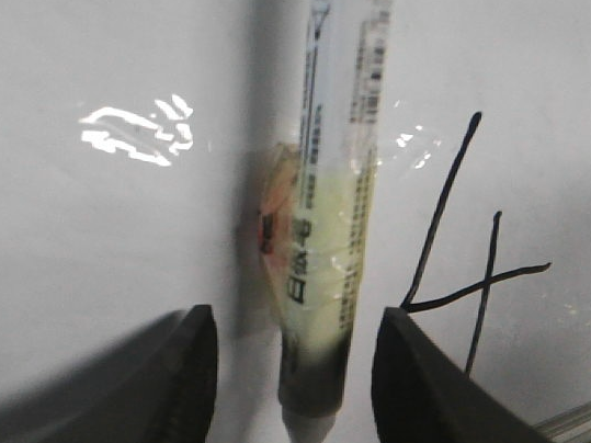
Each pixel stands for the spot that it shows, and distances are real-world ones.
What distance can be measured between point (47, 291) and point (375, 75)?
0.232 ft

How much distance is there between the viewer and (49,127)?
0.298ft

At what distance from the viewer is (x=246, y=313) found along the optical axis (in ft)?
0.42

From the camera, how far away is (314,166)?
0.10 meters

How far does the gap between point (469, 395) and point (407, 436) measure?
0.62 inches

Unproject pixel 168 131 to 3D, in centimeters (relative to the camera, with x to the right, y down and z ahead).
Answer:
(-2.4, -1.7, 10.2)

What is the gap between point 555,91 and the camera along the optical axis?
0.17 metres

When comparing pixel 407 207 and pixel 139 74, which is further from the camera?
pixel 407 207

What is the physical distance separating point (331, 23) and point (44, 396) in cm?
8.7

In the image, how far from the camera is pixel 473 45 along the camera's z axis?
14.1cm

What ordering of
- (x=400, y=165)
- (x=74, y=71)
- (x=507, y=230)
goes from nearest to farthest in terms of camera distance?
(x=74, y=71), (x=400, y=165), (x=507, y=230)

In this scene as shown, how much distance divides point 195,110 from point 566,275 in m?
0.17

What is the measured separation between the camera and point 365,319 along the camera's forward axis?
15.0 cm

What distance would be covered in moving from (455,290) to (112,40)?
12.5 centimetres

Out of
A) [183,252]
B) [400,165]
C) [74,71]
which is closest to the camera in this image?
[74,71]

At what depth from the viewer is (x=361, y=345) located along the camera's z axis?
0.501 feet

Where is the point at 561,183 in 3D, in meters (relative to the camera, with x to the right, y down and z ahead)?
(0.093, -0.013, 0.188)

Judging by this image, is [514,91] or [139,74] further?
[514,91]

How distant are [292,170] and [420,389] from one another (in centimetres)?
4.8

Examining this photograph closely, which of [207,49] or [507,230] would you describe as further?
[507,230]

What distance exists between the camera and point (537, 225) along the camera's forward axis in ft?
0.61

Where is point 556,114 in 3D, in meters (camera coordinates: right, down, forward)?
(0.084, -0.034, 0.172)

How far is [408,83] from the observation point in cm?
13.2
